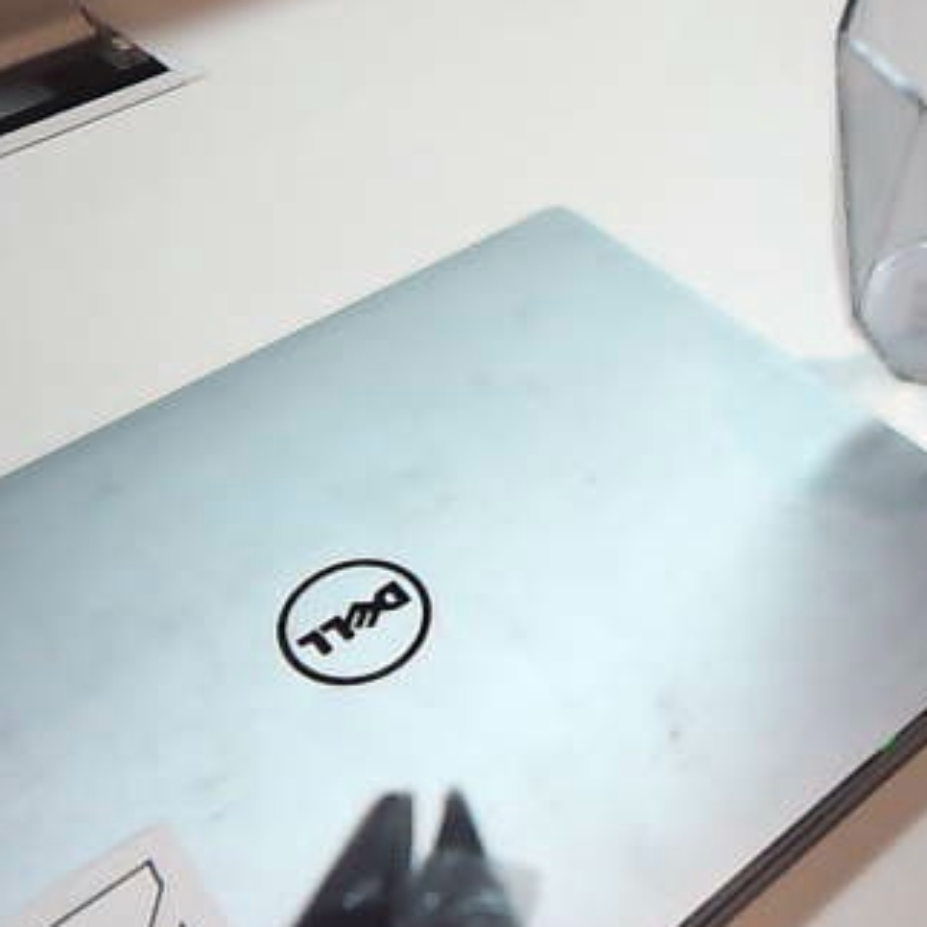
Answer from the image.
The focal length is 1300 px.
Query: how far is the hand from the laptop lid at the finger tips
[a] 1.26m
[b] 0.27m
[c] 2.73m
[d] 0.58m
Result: [b]
